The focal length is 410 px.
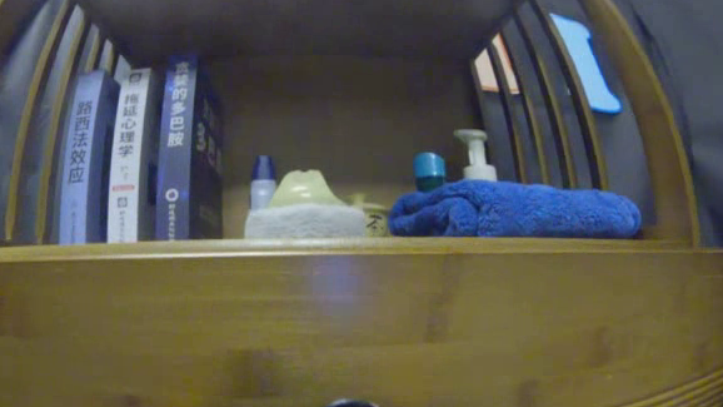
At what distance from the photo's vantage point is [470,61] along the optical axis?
636 millimetres

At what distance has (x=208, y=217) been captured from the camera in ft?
1.45

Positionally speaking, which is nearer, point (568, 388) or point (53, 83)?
point (568, 388)

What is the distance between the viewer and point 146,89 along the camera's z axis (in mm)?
394

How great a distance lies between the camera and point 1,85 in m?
0.52

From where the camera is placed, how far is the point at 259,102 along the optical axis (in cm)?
58.4

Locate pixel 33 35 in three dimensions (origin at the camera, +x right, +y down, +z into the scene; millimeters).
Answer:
(-626, -451, 568)

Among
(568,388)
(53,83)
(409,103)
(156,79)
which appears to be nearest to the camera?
(568,388)

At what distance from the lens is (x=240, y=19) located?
502mm

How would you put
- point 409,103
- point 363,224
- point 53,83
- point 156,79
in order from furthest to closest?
point 409,103 > point 156,79 > point 53,83 > point 363,224

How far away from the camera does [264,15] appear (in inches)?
19.71

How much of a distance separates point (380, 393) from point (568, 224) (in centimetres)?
20.0

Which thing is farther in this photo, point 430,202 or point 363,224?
point 430,202

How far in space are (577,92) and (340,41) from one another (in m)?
0.36

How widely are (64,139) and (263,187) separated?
0.23 m

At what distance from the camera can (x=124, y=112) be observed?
38.3 centimetres

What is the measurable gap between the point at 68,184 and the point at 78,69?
163 mm

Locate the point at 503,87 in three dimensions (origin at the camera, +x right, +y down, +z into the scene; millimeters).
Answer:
(204, -197, 543)

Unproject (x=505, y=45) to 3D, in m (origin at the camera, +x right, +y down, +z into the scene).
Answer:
(0.211, -0.267, 0.524)

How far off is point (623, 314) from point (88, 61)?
58.0 cm

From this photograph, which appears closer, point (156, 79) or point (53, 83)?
point (53, 83)

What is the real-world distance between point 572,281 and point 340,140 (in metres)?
0.45

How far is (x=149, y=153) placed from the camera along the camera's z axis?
389 millimetres
